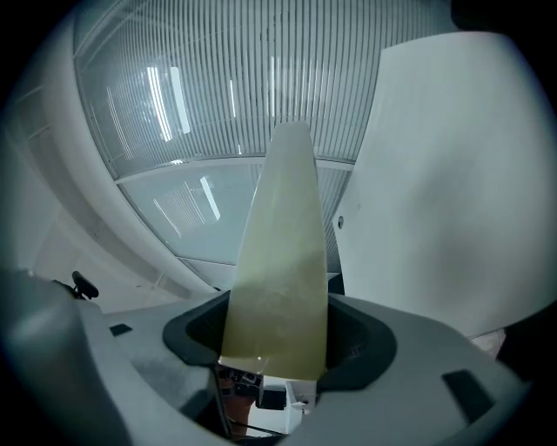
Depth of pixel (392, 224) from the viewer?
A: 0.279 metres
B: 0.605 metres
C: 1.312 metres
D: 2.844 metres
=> A
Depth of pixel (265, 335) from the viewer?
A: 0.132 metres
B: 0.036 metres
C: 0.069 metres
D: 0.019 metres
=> C
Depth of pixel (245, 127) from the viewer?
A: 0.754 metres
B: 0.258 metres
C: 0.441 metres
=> C
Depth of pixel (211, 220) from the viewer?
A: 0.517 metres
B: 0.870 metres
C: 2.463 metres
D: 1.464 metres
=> B
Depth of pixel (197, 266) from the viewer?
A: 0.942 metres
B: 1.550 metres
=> B
